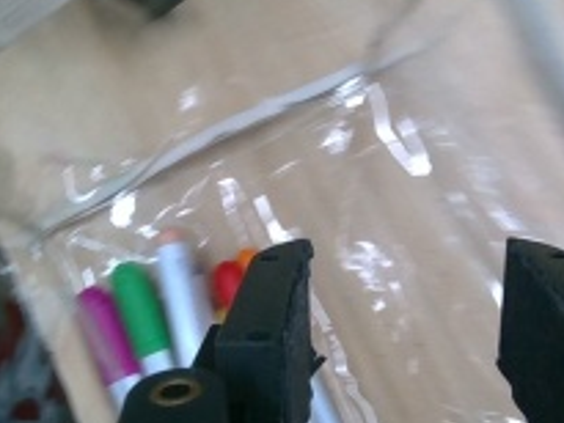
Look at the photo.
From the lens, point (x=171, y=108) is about 13.0 inches away.
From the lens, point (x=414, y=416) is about 10.8 inches away.
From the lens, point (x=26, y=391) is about 12.3 inches away.
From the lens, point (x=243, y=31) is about 13.5 inches away.
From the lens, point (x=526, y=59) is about 12.8 inches away.
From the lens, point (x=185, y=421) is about 2.5 inches away.
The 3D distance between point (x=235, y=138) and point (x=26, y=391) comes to 6.5 inches.
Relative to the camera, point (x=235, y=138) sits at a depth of 12.7 inches.
